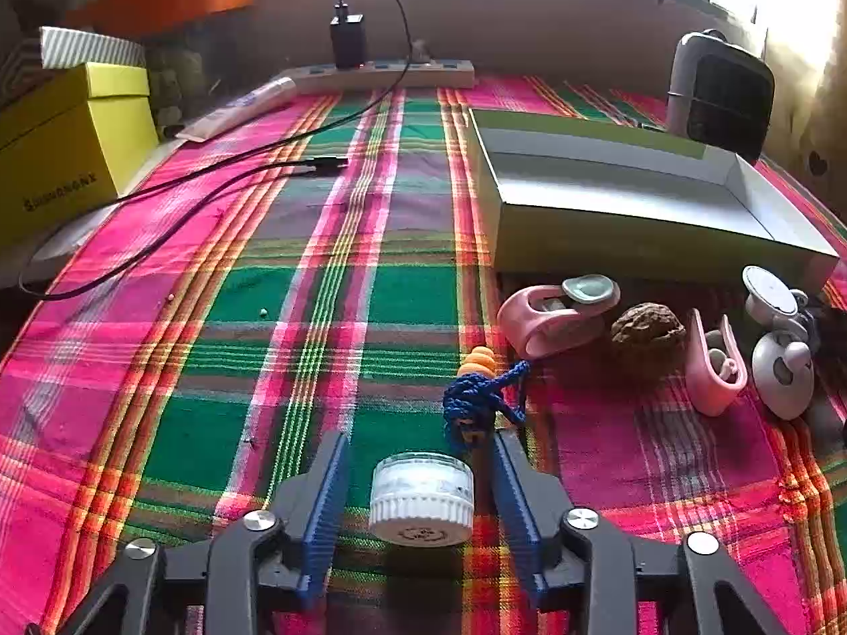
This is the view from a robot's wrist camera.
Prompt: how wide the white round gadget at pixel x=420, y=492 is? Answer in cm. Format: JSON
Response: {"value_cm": 2.5}

